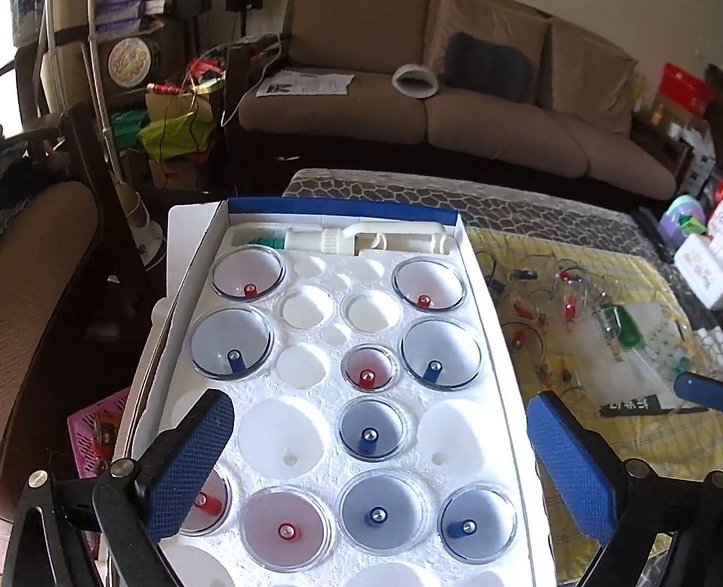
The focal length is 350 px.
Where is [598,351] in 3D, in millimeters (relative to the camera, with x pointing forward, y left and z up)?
(382, -309, -76)

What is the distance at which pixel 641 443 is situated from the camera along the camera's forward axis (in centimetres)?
29.4

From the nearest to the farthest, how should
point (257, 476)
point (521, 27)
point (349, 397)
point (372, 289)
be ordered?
1. point (257, 476)
2. point (349, 397)
3. point (372, 289)
4. point (521, 27)

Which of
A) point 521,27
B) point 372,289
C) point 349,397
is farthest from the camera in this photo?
point 521,27

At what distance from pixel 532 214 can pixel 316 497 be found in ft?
1.965

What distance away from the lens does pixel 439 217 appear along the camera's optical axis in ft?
1.270

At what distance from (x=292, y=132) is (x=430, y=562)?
0.991 meters

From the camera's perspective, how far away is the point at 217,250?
0.329m

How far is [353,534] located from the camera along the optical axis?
0.576 ft

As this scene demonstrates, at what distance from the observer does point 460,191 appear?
60.8 centimetres

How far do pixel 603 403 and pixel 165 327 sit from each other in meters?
0.460

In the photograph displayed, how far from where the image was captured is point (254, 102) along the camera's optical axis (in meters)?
0.857

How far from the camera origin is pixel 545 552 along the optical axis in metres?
0.153

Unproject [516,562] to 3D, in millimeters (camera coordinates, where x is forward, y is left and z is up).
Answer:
(160, -96, -173)

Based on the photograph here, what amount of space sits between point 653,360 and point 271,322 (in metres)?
0.517

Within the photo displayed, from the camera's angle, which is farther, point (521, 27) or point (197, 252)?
point (521, 27)

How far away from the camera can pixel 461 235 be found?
0.367 metres

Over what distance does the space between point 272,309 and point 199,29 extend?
1.388 meters

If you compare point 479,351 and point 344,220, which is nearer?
point 479,351

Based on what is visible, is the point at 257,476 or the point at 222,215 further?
the point at 222,215

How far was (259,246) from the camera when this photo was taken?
0.336m

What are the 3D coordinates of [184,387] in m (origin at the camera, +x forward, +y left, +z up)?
(0.230, 0.131, -0.068)

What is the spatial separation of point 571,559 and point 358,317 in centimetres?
30.9
